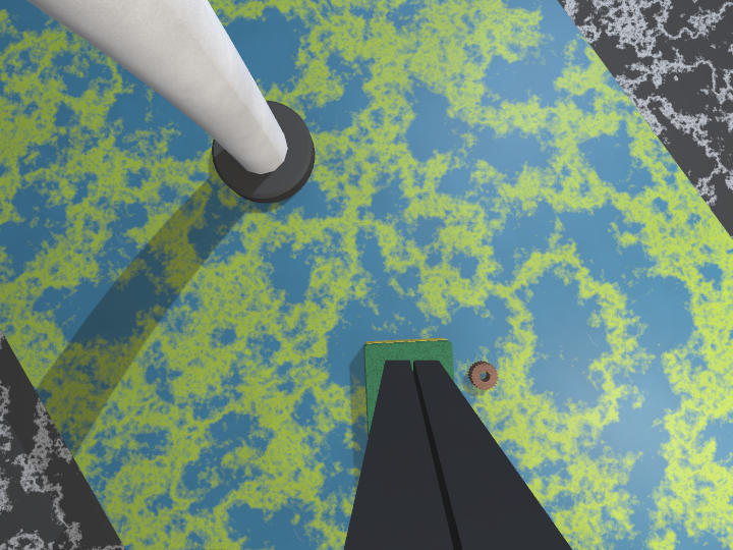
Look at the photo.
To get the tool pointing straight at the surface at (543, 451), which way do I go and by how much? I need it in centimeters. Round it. Right: 14 centimetres; down: 17 centimetres.
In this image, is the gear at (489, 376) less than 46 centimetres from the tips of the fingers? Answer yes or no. Yes.
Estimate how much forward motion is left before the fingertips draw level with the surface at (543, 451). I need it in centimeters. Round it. 22 centimetres.
